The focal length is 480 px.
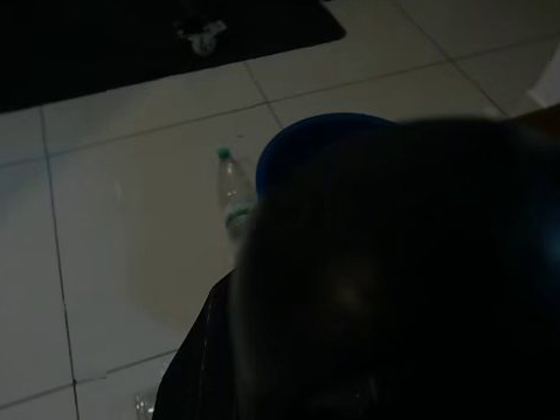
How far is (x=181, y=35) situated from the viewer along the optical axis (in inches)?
43.54

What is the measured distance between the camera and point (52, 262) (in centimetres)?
78.9

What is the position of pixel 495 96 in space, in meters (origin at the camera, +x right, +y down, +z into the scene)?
(0.489, -0.259, 1.089)

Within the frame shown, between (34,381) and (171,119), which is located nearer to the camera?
(34,381)

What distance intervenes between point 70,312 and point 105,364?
4.28 inches

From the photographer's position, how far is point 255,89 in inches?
41.90

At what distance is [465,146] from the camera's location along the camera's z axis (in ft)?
0.23

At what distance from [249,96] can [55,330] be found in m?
0.62

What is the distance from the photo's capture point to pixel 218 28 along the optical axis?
112.0 centimetres

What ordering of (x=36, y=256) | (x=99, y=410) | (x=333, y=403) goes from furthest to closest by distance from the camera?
1. (x=36, y=256)
2. (x=99, y=410)
3. (x=333, y=403)

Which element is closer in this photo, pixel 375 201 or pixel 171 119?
pixel 375 201

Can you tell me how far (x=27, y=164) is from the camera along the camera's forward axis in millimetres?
904

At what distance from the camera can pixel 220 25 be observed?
44.71 inches

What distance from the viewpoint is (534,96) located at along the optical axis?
1.01m

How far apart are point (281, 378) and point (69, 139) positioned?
3.259ft

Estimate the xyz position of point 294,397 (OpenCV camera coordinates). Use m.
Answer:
(0.002, 0.026, 0.064)

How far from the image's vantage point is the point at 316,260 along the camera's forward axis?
70 mm

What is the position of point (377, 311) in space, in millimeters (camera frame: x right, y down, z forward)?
(13, 13, 62)

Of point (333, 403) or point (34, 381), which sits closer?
point (333, 403)

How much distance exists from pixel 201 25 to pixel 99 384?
81.5cm

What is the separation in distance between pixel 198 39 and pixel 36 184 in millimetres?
497

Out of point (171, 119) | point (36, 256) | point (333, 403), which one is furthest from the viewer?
point (171, 119)

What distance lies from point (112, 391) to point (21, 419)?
0.422 feet
